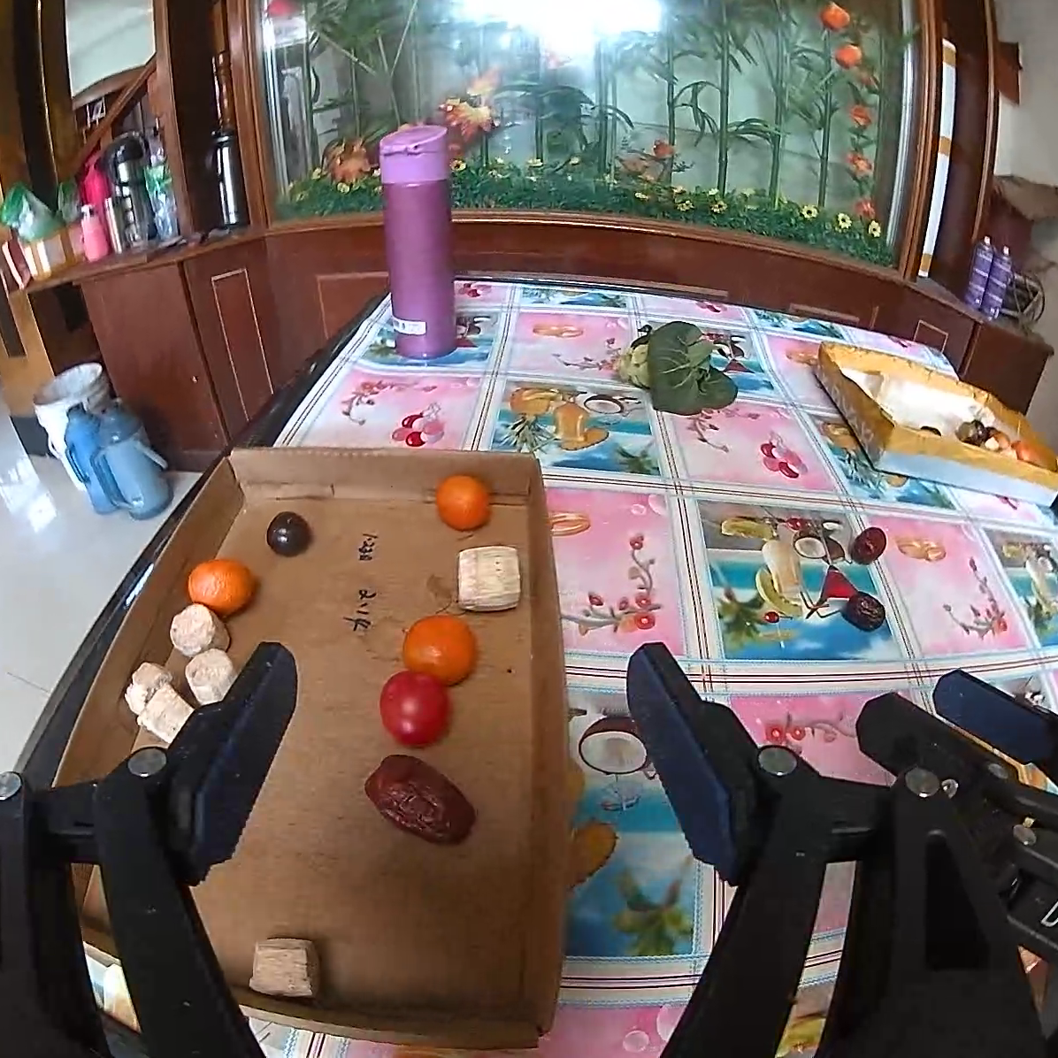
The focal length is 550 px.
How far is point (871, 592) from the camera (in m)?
0.271
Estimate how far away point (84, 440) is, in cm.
132.0
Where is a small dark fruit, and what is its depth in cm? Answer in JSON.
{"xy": [290, 536], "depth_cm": 30.3}
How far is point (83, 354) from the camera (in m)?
1.642
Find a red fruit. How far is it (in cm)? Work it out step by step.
Pixel: (413, 704)
Edges: (379, 709), (449, 709)
Size in pixels = 449 − 379 = 70 px
Actual size ≈ 2.9 cm
Distance = focal length × actual size / size in pixels = 550 × 2.9 / 70 = 22.8 cm
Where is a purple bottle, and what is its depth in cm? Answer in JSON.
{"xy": [413, 153], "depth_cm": 38.9}
